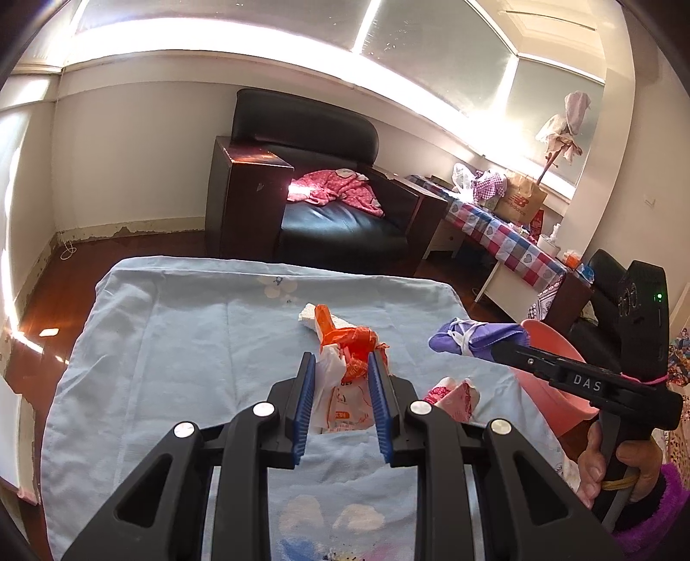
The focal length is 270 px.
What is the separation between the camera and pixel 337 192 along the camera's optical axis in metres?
1.15

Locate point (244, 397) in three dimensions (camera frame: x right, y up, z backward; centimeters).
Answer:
(-8.2, -8.7, -20.0)

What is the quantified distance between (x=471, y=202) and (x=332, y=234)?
125.9 centimetres

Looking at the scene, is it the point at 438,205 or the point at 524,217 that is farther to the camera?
the point at 524,217

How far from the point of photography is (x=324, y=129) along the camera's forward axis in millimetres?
1131

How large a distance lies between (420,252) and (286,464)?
47.46 inches

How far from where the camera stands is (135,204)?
1.01 metres

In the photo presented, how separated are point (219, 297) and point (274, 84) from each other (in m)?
1.23

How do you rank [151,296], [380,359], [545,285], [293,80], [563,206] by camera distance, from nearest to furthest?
[380,359], [151,296], [293,80], [545,285], [563,206]

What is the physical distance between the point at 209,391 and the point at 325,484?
0.12 meters

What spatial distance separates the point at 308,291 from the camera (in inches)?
13.02

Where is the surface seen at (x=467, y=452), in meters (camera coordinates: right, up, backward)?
(0.036, -0.046, -0.061)

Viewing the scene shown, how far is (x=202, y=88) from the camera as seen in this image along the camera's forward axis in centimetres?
81.4

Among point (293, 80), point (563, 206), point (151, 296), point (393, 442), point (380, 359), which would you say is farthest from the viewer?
point (563, 206)

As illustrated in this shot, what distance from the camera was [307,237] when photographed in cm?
82.5

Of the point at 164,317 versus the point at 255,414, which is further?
the point at 164,317

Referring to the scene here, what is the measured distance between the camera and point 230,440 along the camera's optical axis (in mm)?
60

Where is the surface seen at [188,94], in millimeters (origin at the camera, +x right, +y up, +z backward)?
(-703, 904, -799)

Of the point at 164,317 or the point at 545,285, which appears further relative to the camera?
the point at 545,285

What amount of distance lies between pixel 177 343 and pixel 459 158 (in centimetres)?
237.5

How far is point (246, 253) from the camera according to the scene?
768mm

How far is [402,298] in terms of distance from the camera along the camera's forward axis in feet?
1.28

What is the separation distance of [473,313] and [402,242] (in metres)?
0.74
